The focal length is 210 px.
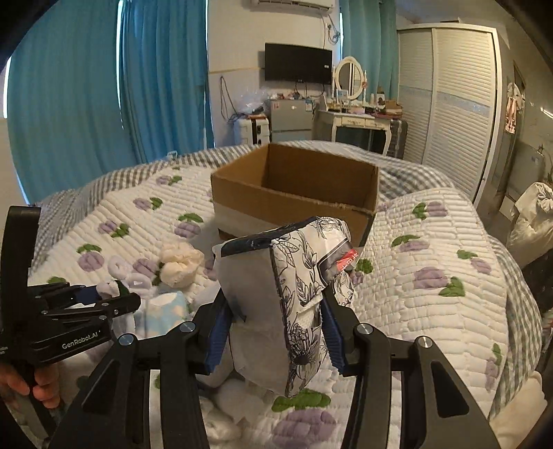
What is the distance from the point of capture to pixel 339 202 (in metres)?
0.394

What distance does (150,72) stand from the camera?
1.366m

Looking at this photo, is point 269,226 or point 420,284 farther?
point 269,226

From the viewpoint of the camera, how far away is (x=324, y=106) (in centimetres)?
183.5

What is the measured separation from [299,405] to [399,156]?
2.639 m

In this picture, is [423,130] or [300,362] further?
[423,130]

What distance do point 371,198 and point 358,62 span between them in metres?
2.418

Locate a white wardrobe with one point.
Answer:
[456,97]

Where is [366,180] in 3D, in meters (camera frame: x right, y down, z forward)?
(0.163, -0.093, 0.354)

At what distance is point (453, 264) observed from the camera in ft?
0.664

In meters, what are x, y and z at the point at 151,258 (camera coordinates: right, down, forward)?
(-0.193, 0.042, 0.289)

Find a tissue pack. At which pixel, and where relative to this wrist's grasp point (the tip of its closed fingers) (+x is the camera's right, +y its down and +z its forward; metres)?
(287, 294), offset (0.003, -0.012, -0.048)

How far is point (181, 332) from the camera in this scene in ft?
0.226

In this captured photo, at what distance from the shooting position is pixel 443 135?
151.2 cm

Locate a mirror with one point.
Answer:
(349,79)

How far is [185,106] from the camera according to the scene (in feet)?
5.619

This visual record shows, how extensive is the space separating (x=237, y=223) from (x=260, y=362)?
21.3cm

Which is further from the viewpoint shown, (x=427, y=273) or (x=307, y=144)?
(x=307, y=144)

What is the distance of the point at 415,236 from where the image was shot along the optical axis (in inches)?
11.18

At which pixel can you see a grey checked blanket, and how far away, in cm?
(114, 183), 38.9 cm

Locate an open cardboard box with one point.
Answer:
[297,193]

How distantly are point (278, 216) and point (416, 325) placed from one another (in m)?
0.191
